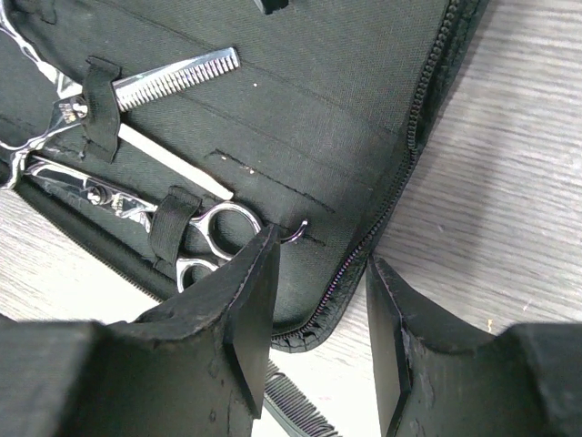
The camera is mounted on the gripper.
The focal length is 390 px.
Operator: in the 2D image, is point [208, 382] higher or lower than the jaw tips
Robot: Lower
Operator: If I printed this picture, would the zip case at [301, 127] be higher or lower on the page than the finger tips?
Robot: Higher
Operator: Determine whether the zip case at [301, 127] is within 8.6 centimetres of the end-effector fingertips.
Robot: Yes
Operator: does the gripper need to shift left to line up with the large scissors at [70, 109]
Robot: Yes
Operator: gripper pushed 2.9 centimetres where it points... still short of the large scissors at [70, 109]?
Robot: Yes
